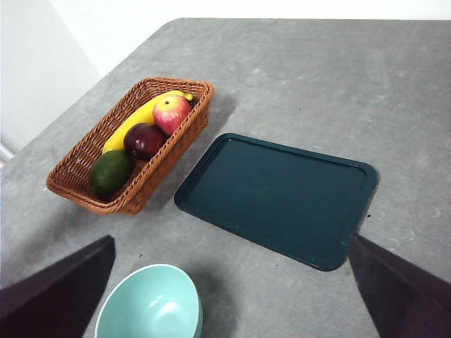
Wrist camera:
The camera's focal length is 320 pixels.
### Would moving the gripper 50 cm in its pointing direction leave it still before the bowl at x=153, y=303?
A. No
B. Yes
A

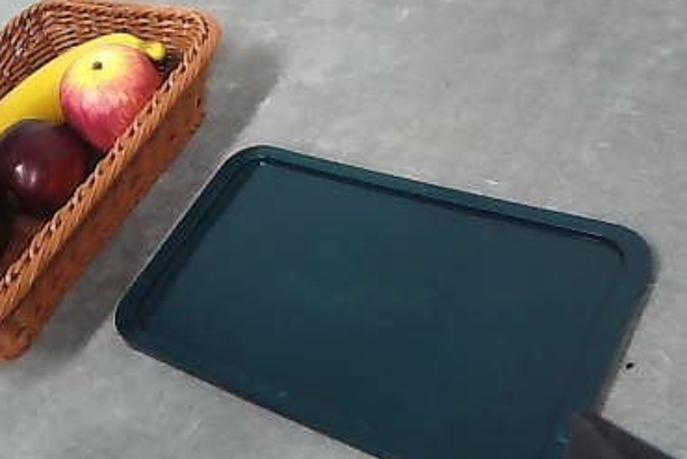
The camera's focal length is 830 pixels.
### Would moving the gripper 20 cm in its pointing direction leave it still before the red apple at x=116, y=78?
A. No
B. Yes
B

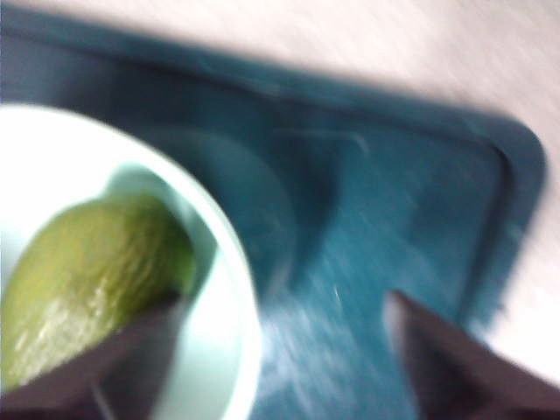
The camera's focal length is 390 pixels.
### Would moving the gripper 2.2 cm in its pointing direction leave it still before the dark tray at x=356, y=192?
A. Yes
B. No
A

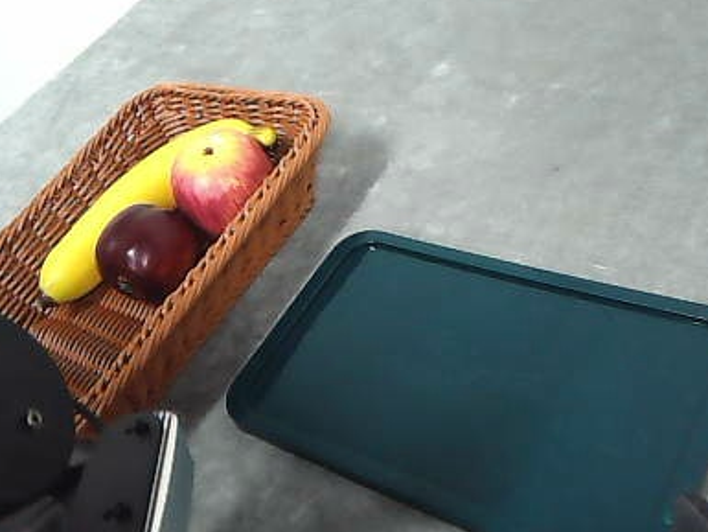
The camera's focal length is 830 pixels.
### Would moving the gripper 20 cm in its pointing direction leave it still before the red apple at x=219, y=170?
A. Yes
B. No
A

